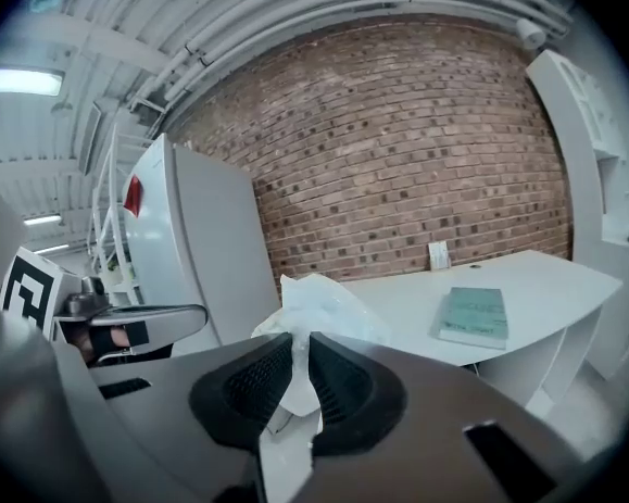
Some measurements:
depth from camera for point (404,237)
Looks like 77.7 centimetres.
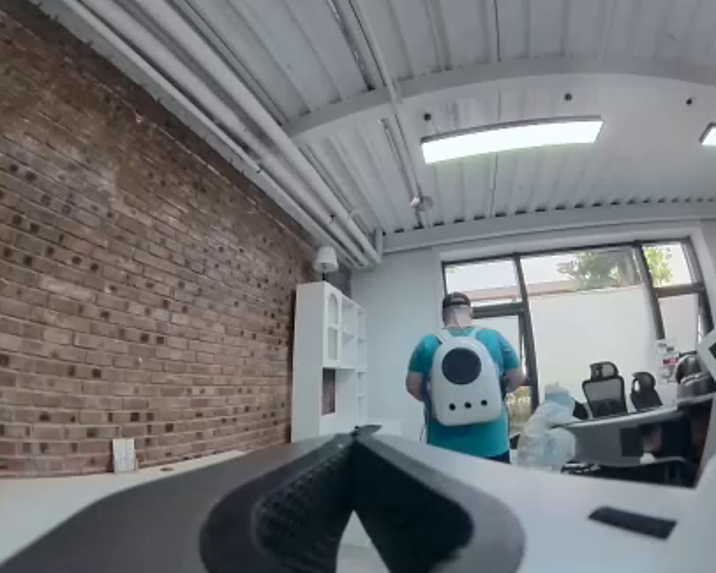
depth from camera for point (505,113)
Looks like 164.5 centimetres.
